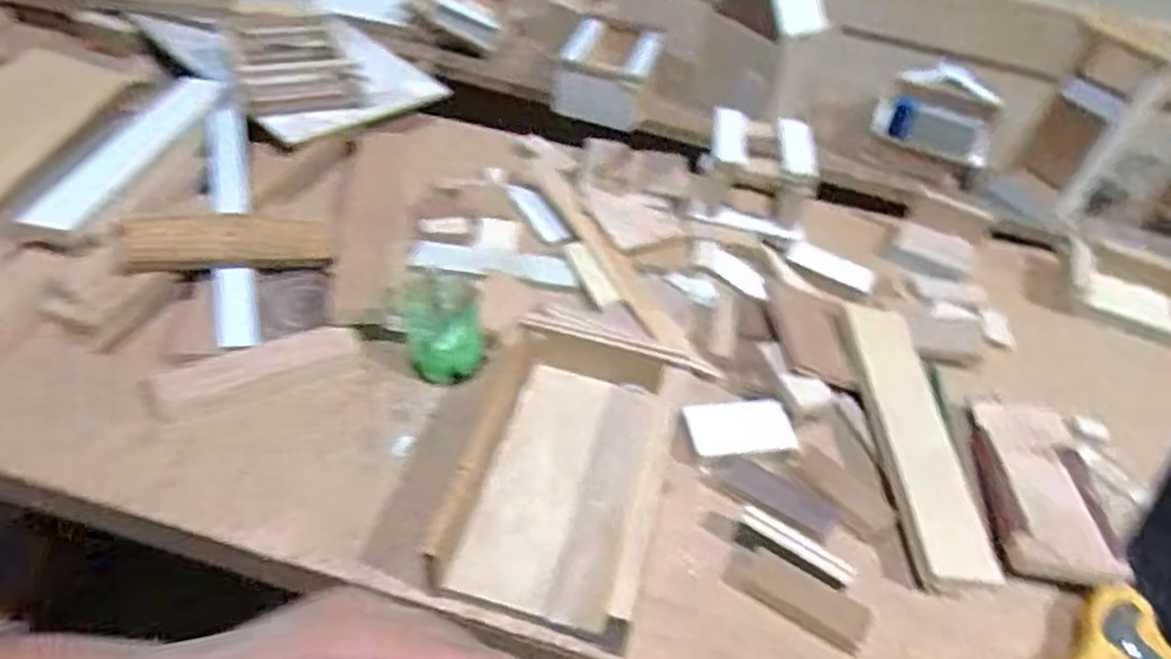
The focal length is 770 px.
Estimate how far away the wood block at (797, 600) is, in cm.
49.9
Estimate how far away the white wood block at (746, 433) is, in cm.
58.2
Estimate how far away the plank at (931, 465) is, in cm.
59.9
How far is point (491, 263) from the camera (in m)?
0.694
